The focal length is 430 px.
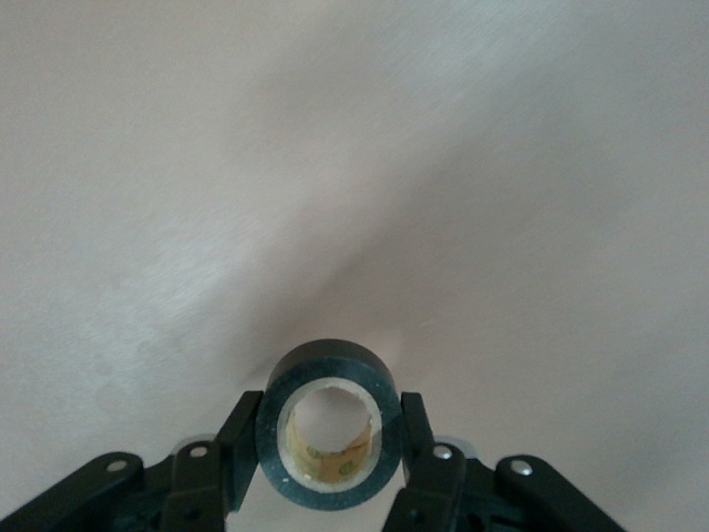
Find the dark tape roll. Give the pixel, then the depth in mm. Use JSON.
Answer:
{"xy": [380, 450], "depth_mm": 141}

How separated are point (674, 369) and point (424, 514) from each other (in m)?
0.172

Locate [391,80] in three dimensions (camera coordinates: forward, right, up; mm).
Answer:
(165, 13, 74)

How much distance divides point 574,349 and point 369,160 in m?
0.123

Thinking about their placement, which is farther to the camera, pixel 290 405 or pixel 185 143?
pixel 185 143

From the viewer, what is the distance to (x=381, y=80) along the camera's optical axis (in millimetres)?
165

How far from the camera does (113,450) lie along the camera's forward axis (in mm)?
184

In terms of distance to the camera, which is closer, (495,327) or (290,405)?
(290,405)

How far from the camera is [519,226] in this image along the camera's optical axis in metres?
0.179

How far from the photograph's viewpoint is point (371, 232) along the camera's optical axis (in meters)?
0.175

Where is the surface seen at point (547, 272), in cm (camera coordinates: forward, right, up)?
(18.3, 8.1, -0.1)

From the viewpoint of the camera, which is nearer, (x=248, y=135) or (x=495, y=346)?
(x=248, y=135)

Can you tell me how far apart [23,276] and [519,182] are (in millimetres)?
203

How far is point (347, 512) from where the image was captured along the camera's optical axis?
0.197m

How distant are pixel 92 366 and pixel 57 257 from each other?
0.153 feet

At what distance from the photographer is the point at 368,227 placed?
175mm

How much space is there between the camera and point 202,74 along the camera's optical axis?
16.0 cm

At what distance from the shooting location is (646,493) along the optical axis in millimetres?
207
